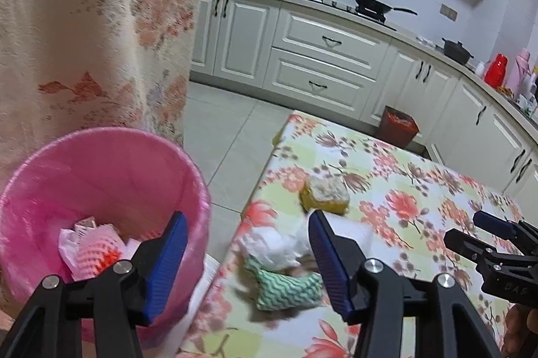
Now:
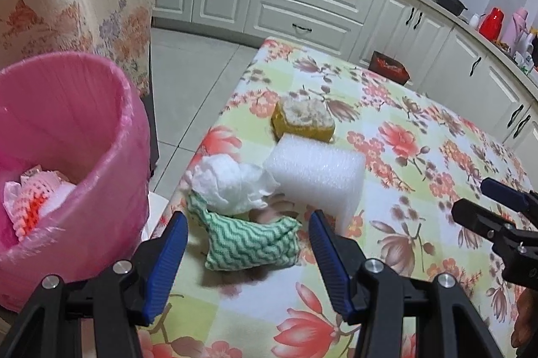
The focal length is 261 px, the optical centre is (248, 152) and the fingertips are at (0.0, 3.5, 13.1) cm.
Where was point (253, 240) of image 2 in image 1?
[292, 289]
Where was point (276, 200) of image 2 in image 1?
[305, 259]
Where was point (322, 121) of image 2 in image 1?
[340, 196]
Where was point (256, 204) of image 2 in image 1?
[291, 263]
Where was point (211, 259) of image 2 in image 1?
[262, 302]
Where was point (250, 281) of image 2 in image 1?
[286, 318]
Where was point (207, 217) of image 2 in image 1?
[260, 273]
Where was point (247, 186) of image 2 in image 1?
[286, 251]
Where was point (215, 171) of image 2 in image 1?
[265, 241]
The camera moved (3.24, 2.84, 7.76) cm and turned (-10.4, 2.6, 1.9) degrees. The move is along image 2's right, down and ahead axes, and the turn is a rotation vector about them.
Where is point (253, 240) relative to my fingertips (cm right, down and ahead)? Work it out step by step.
Match in image 1: (292, 289)
Lens distortion: too large to triangulate
Depth by eye ≈ 17.1 cm
Right of the camera ≈ 0.4 cm
Down from the camera ≈ 6.0 cm
Offset = (right, down, depth) - fingertips = (0.4, 6.0, 17.1) - (0.0, 3.5, 13.1) = (0.4, 2.5, 4.0) cm
Would closing now pinch that exact spot? no
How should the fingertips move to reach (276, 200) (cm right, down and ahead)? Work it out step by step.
Match in image 1: (305, 259)
Lens distortion: too large to triangulate
Depth by eye ≈ 22.2 cm
Right of the camera = (x - centre x) * depth / focal length = (276 - 248) * 22.2 / 261 = 2.4 cm
Down from the camera = (y - centre y) * depth / focal length = (200 - 152) * 22.2 / 261 = 4.1 cm
Offset = (right, down, depth) - fingertips = (2.4, 4.1, 22.2) - (0.0, 3.5, 13.1) = (2.4, 0.6, 9.1) cm
Would closing now pinch that exact spot? no
